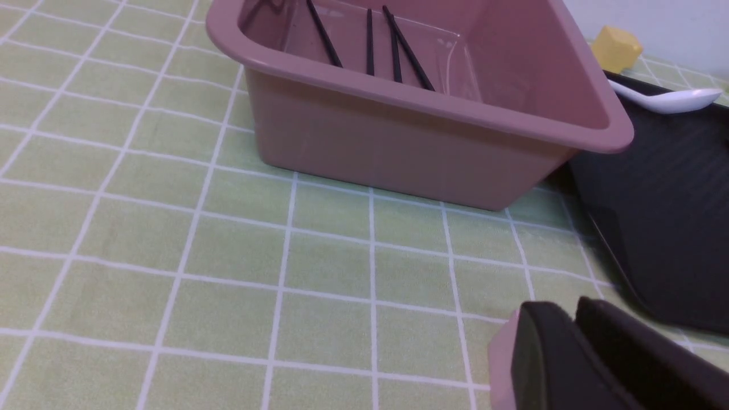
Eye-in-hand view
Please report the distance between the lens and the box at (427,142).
27.9 centimeters or so.

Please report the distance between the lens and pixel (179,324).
22.8 centimeters or so.

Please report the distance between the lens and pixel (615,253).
31.6 centimeters or so.

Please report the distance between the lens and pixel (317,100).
25.5 centimeters or so.

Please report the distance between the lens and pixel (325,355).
23.7 centimeters or so.

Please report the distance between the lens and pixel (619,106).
29.5 centimeters or so.

